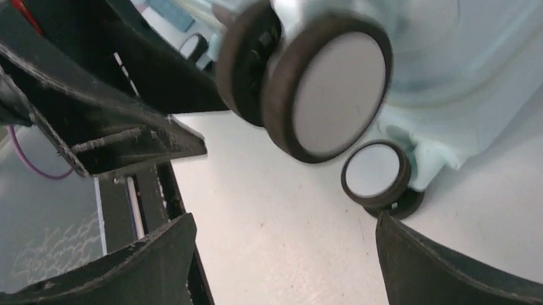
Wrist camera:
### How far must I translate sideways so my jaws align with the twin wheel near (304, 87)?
0.7 cm to the right

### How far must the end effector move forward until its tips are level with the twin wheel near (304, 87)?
1.1 cm

